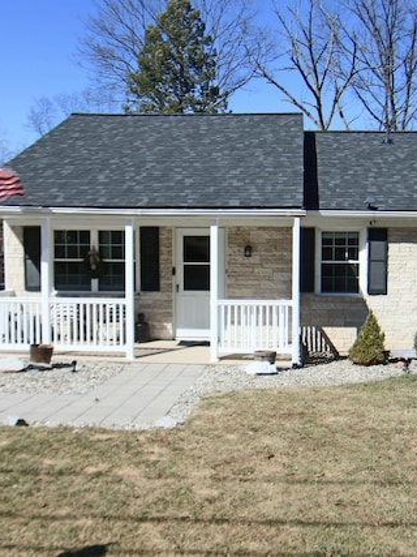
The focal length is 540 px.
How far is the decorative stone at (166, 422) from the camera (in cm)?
649.2
